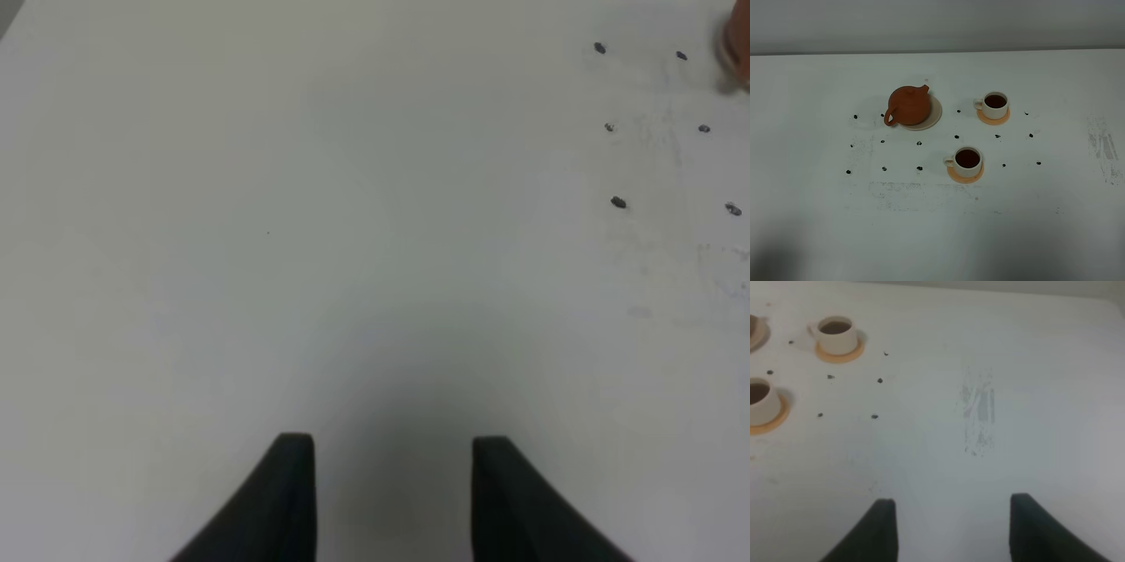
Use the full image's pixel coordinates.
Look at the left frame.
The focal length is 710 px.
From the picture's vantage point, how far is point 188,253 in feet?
1.346

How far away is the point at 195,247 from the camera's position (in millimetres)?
412

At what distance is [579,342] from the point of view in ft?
1.315

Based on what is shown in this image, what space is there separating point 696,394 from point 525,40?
0.301 metres

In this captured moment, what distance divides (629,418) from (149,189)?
0.985 ft

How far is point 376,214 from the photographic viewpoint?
0.437 metres

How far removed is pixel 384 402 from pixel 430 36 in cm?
30.4

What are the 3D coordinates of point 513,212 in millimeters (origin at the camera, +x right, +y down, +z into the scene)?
(88, -41, 452)

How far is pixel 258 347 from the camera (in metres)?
0.384

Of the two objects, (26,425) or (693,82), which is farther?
(693,82)

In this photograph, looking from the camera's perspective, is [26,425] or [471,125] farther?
[471,125]

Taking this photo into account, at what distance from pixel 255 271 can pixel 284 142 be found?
99mm

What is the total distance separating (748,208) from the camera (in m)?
0.469

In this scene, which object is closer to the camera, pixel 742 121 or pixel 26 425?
pixel 26 425

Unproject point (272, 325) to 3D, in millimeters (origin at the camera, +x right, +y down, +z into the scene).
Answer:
(-55, 27, 393)

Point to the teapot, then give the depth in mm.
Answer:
(739, 48), 497 mm

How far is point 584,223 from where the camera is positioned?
0.452 meters

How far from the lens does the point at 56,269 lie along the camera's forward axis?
39.2 centimetres
